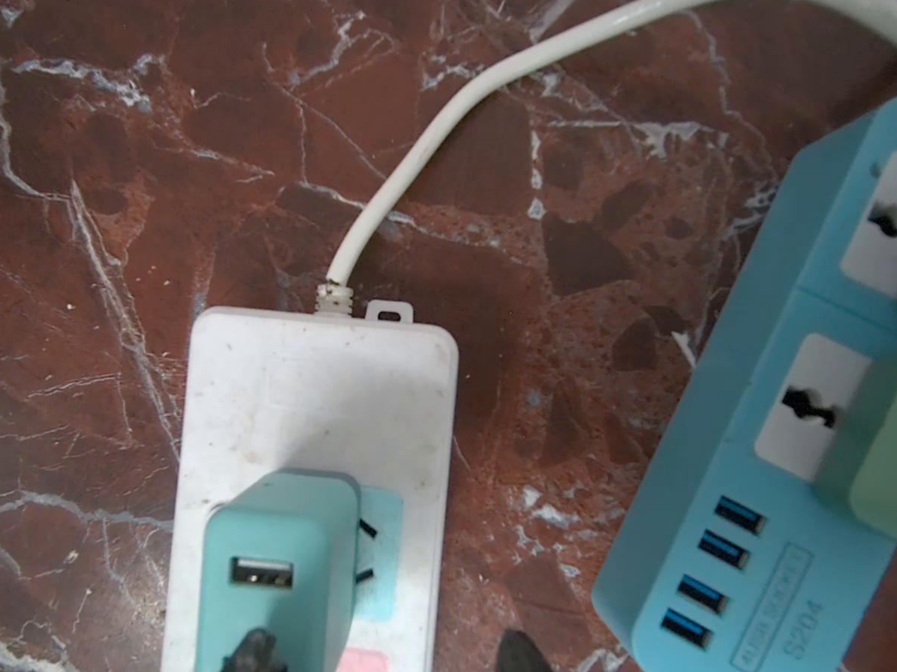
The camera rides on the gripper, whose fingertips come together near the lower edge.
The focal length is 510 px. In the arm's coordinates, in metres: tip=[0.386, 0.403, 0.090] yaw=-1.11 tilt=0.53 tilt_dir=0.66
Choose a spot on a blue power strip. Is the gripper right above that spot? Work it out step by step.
Blue power strip: pixel (741, 574)
Going straight down, the gripper lands at: (393, 566)
Gap right in the image ~ 0.092 m
Gap up in the image ~ 0.000 m
Image right, in the arm's axes = (cos(yaw), sin(yaw)) = (cos(-1.11), sin(-1.11)) = (0.445, -0.896)
Image up, in the arm's axes = (-sin(yaw), cos(yaw)) = (0.896, 0.445)
Move = gap right * image right + gap up * image up = 0.092 * (0.445, -0.896) + 0.000 * (0.896, 0.445) = (0.041, -0.082) m
Target = tip + move = (0.386, 0.403) + (0.041, -0.082) = (0.427, 0.321) m
Distance to move = sqrt(0.041**2 + (-0.082)**2) = 0.092 m
Lined up (within 0.02 m)? 0.092 >= 0.02, so no
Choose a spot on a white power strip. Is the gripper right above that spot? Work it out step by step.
White power strip: pixel (311, 390)
Going straight down, the gripper lands at: (393, 566)
Gap right in the image ~ -0.023 m
Gap up in the image ~ 0.045 m
Image right, in the arm's axes = (cos(yaw), sin(yaw)) = (cos(-1.11), sin(-1.11)) = (0.445, -0.896)
Image up, in the arm's axes = (-sin(yaw), cos(yaw)) = (0.896, 0.445)
Move = gap right * image right + gap up * image up = -0.023 * (0.445, -0.896) + 0.045 * (0.896, 0.445) = (0.030, 0.041) m
Target = tip + move = (0.386, 0.403) + (0.030, 0.041) = (0.416, 0.444) m
Distance to move = sqrt(0.030**2 + 0.041**2) = 0.051 m
Lined up (within 0.02 m)? 0.051 >= 0.02, so no
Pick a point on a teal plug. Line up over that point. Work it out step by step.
Teal plug: pixel (276, 577)
Going straight down, the gripper lands at: (393, 566)
Gap right in the image ~ -0.019 m
Gap up in the image ~ 0.011 m (measured in the arm's xy plane; from this camera angle, the point appears below the landing spot)
Image right, in the arm's axes = (cos(yaw), sin(yaw)) = (cos(-1.11), sin(-1.11)) = (0.445, -0.896)
Image up, in the arm's axes = (-sin(yaw), cos(yaw)) = (0.896, 0.445)
Move = gap right * image right + gap up * image up = -0.019 * (0.445, -0.896) + 0.011 * (0.896, 0.445) = (0.001, 0.022) m
Target = tip + move = (0.386, 0.403) + (0.001, 0.022) = (0.387, 0.425) m
Distance to move = sqrt(0.001**2 + 0.022**2) = 0.022 m
Lined up before moving (within 0.02 m)? 0.022 >= 0.02, so no
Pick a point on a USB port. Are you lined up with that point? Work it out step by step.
USB port: pixel (677, 621)
Going straight down, the gripper lands at: (393, 566)
Gap right in the image ~ 0.077 m
Gap up in the image ~ -0.012 m
Image right, in the arm's axes = (cos(yaw), sin(yaw)) = (cos(-1.11), sin(-1.11)) = (0.445, -0.896)
Image up, in the arm's axes = (-sin(yaw), cos(yaw)) = (0.896, 0.445)
Move = gap right * image right + gap up * image up = 0.077 * (0.445, -0.896) + (-0.012) * (0.896, 0.445) = (0.024, -0.074) m
Target = tip + move = (0.386, 0.403) + (0.024, -0.074) = (0.410, 0.329) m
Distance to move = sqrt(0.024**2 + (-0.074)**2) = 0.078 m
Lined up (within 0.02 m)? 0.078 >= 0.02, so no
